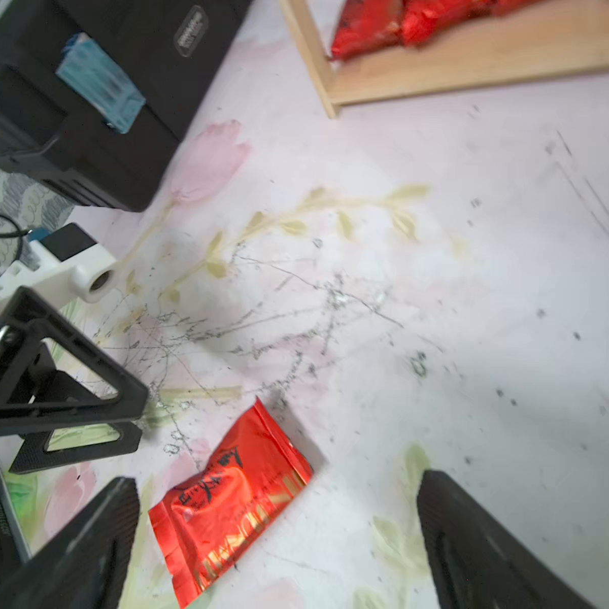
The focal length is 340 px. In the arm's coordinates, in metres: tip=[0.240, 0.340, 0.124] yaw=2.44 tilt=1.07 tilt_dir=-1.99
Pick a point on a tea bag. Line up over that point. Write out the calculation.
Tea bag: at (232, 505)
Where the gripper would land: (367, 505)
Error right in the picture ≈ -0.074 m
Error up in the picture ≈ 0.001 m
Picture right, in the arm's axes = (cos(yaw), sin(yaw)) = (cos(2.44), sin(2.44)) = (-0.764, 0.645)
Picture up, in the arm's axes = (-sin(yaw), cos(yaw)) = (-0.645, -0.764)
Move = error right × picture right + error up × picture up = -0.074 × (-0.764, 0.645) + 0.001 × (-0.645, -0.764) = (0.056, -0.048) m
Target = tip + move = (0.240, 0.340) + (0.056, -0.048) = (0.296, 0.292) m
Distance to move = √(0.056² + (-0.048)²) = 0.074 m
Lined up before moving (within 0.02 m)? 0.074 ≥ 0.02, so no
